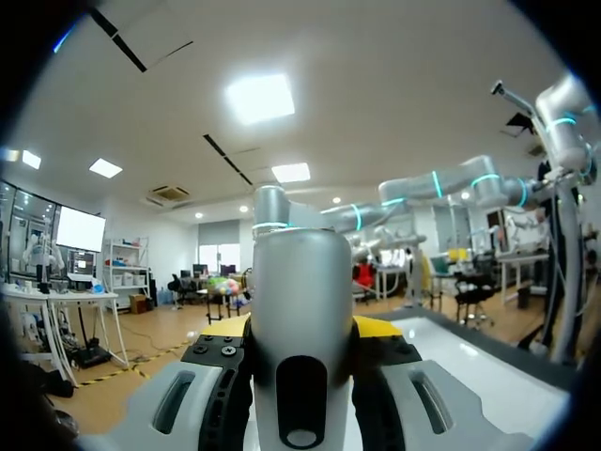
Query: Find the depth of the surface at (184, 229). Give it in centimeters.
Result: 513 cm
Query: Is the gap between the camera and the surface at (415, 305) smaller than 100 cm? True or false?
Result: false
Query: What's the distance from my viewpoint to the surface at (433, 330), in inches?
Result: 18 in
